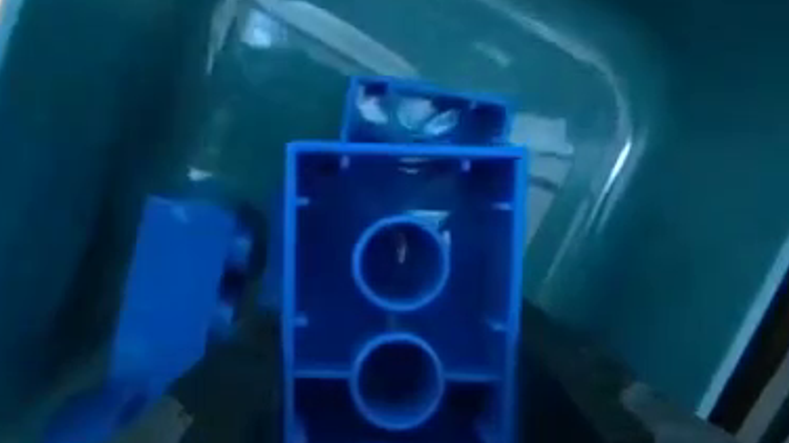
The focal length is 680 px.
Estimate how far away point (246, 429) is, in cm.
6.7
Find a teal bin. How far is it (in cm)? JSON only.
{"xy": [714, 43], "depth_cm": 14.5}
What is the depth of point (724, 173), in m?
0.147
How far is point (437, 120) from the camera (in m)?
0.108
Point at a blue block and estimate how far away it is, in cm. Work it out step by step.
Position in the image: (378, 374)
Endpoints: (286, 368), (513, 373)
Apparent span = sqrt((513 - 286)^2 + (373 - 368)^2) = 227 px
Actual span ≈ 2.7 cm
Distance from the camera = focal length * actual span / apparent span = 680 * 2.7 / 227 = 8.1 cm
